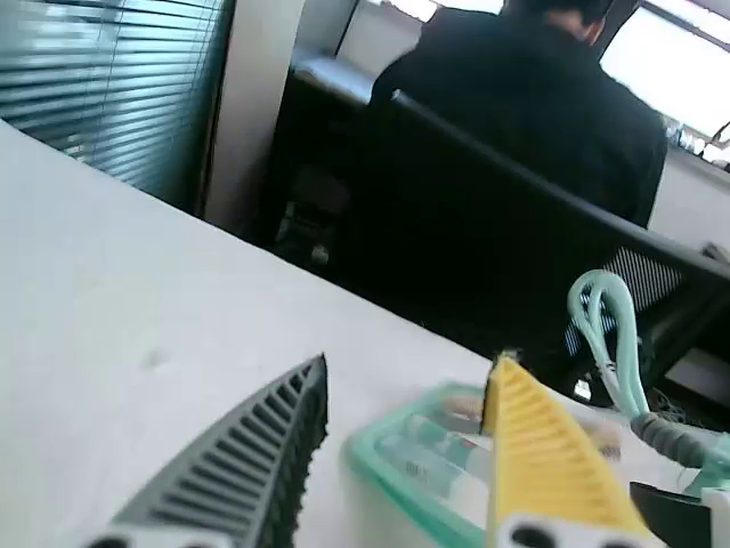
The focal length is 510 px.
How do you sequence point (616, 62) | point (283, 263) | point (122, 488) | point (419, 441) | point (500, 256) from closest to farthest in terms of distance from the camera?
point (122, 488)
point (419, 441)
point (283, 263)
point (500, 256)
point (616, 62)

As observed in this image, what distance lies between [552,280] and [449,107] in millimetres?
310

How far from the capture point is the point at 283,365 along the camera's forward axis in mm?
420

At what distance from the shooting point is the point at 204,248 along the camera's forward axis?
0.53m

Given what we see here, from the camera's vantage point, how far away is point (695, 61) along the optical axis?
2.11 m

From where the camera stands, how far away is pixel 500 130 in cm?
77.3

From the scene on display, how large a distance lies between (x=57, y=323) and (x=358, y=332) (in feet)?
0.82

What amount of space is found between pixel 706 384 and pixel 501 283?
1.81 metres

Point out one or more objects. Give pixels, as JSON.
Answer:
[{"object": "mint-edged clear pouch", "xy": [416, 451]}]

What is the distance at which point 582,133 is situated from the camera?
76.0 centimetres

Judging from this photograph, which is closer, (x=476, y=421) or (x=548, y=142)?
(x=476, y=421)

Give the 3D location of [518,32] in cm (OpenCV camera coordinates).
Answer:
(22.9, -36.1, 78.3)

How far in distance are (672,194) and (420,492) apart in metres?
2.21

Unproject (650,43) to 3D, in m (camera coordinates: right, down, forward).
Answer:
(1.170, -0.938, 2.129)

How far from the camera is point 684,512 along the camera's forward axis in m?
0.22

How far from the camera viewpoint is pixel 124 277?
0.45m

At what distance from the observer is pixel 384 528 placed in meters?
0.32

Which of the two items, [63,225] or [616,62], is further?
[616,62]
